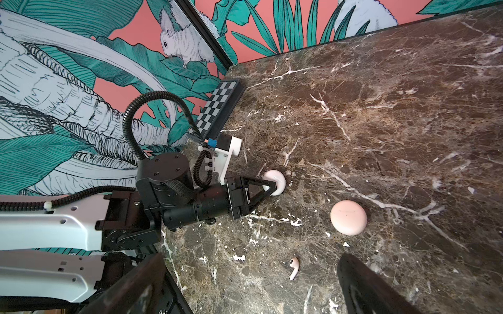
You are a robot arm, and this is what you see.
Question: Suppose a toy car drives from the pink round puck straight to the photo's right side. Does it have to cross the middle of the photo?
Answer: no

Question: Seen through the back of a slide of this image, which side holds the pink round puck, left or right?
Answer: left

